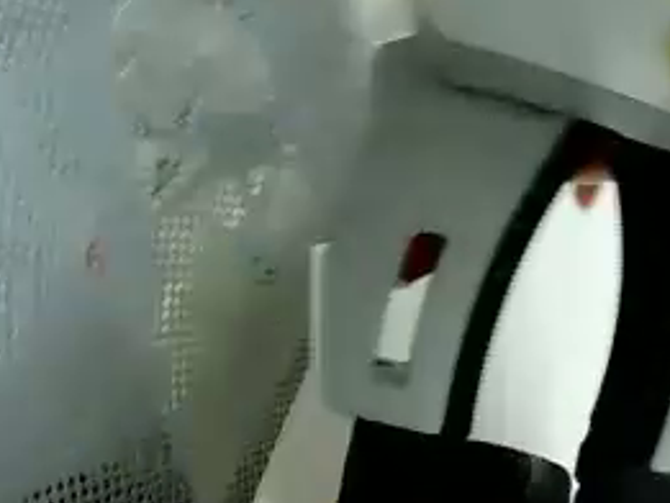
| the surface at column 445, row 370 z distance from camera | 0.092 m |
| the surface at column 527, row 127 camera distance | 0.080 m |
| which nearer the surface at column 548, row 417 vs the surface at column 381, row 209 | The surface at column 381, row 209 |
